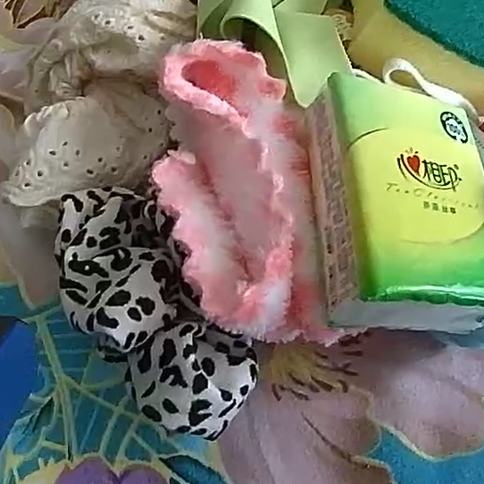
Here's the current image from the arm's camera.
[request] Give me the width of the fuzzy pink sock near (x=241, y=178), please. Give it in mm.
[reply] 36 millimeters
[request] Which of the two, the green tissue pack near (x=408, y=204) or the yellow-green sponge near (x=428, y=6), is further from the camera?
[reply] the yellow-green sponge
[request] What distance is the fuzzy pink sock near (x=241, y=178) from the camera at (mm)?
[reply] 130 millimeters
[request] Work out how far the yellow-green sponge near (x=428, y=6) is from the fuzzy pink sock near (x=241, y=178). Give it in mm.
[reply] 95 millimeters
